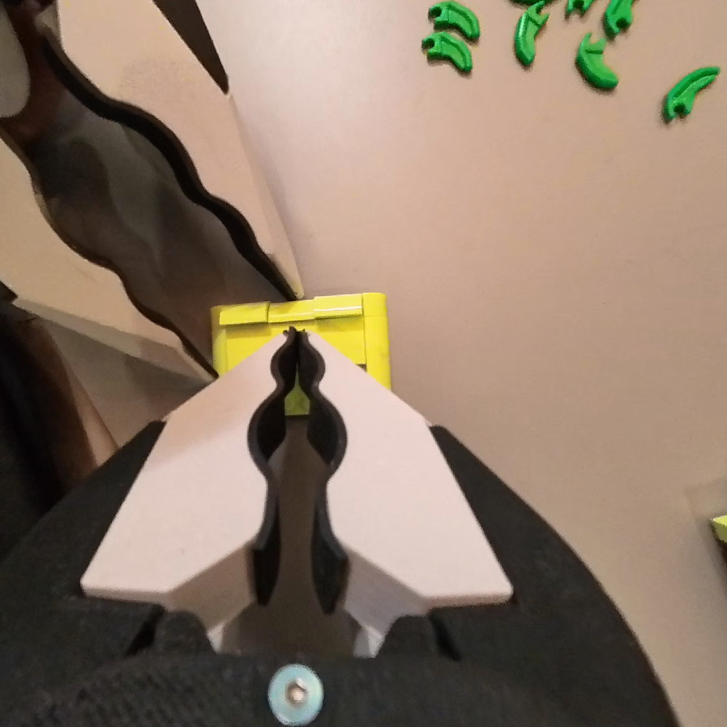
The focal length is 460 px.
Q1. Estimate the real-world distance between the spot at pixel (452, 440) and the spot at pixel (718, 518).
A1. 0.114 m

Q2. Find the distance between the spot at pixel (278, 302) and the spot at pixel (550, 344).
A2. 0.094 m

Q3. does the camera sit more than 0.05 m from the spot at pixel (452, 448)
A3. Yes

Q4. which one is more distant the spot at pixel (655, 602) or the spot at pixel (452, 440)
A4. The spot at pixel (655, 602)

Q5. Tell me the distance between the spot at pixel (452, 448) and the spot at pixel (640, 278).
A5. 0.108 m

Q6. distance from camera to the spot at pixel (550, 344)?
A6. 0.162 m

